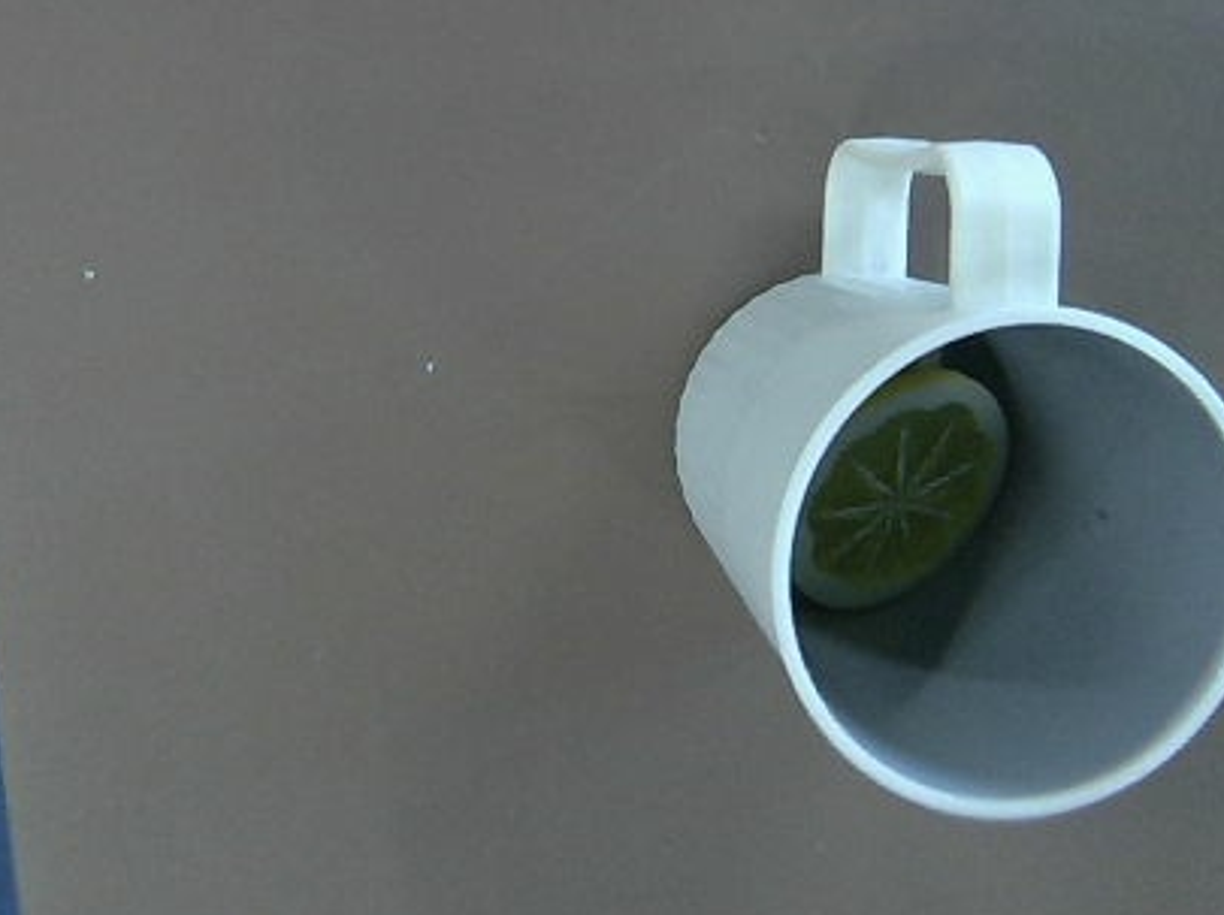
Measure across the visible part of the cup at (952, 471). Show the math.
Real size ≈ 11.1 cm
Edges: (810, 276), (1163, 759)
Size in the image = √((1163 − 810)² + (759 − 276)²) = 598 px
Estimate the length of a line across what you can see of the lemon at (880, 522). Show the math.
Real size ≈ 5.9 cm
Edges: (827, 606), (972, 379)
Size in the image = √((972 − 827)² + (606 − 379)²) = 269 px
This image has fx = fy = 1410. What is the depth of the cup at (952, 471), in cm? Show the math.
Depth = focal length × real size ÷ size in the image = 1410 × 11.1 ÷ 598 = 26.2 cm
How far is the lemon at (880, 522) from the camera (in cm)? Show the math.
Depth = focal length × real size ÷ size in the image = 1410 × 5.9 ÷ 269 = 30.9 cm
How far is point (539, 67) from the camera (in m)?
0.313
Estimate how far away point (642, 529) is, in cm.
32.3
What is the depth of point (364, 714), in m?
0.323
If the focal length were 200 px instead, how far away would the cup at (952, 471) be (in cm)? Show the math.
Depth = focal length × real size ÷ size in the image = 200 × 11.1 ÷ 598 = 3.7 cm
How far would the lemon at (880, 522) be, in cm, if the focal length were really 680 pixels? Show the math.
Depth = focal length × real size ÷ size in the image = 680 × 5.9 ÷ 269 = 14.9 cm
